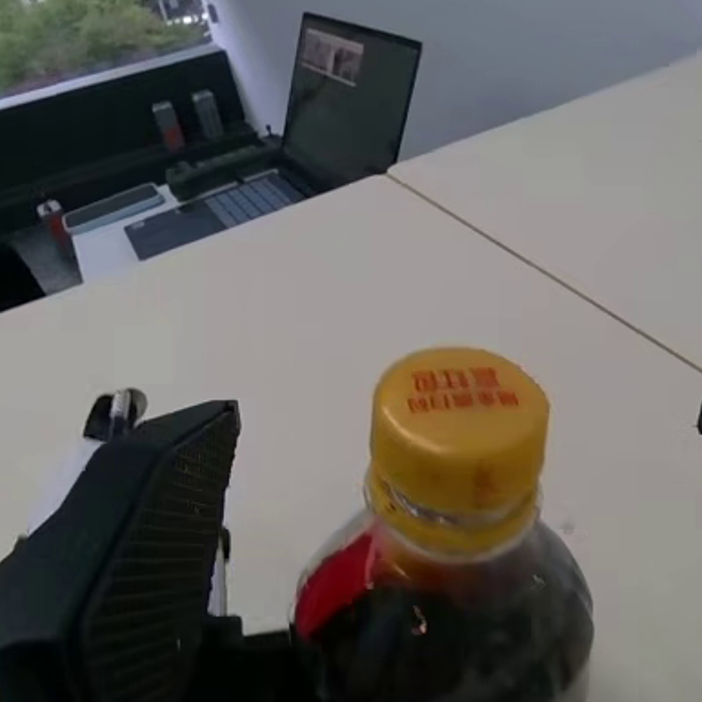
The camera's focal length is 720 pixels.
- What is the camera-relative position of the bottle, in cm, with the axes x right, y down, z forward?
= 0.6, 3.8, 11.1
